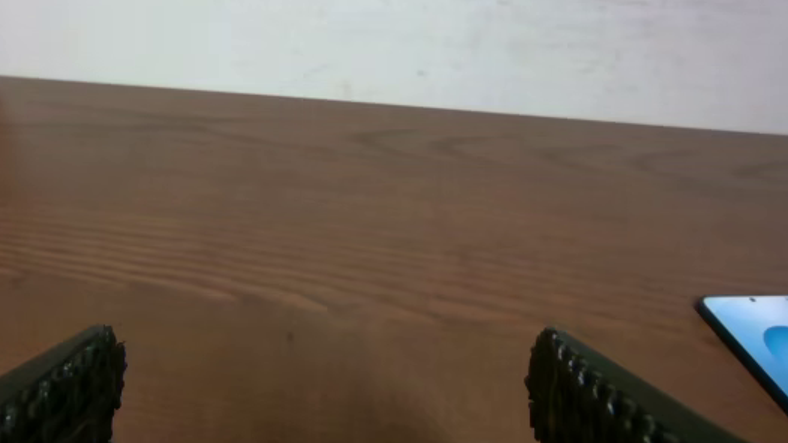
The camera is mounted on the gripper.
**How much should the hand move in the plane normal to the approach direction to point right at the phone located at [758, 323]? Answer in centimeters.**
27 to the right / 15 down

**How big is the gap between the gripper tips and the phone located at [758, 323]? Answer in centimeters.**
35

